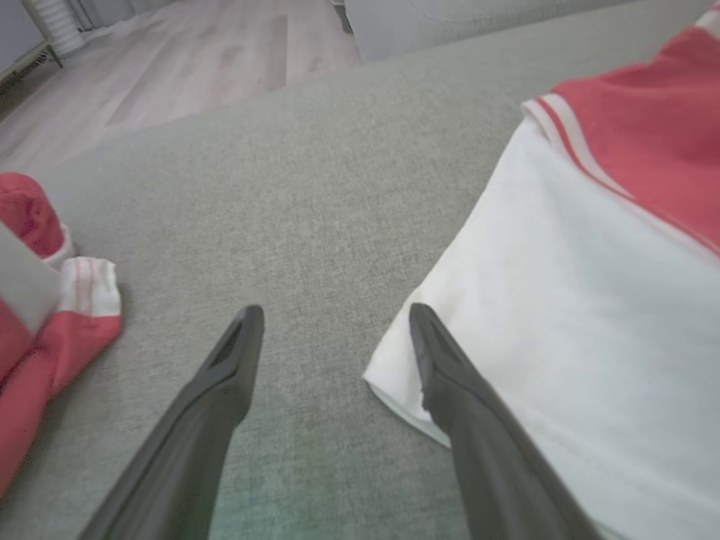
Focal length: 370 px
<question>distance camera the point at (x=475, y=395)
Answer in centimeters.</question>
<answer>7.6 cm</answer>
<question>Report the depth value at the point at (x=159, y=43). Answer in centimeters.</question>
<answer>202.9 cm</answer>
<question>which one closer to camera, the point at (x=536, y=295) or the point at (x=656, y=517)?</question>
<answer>the point at (x=656, y=517)</answer>
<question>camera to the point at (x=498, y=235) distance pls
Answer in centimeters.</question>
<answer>13.1 cm</answer>
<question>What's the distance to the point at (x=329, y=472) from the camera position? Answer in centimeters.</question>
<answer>9.8 cm</answer>
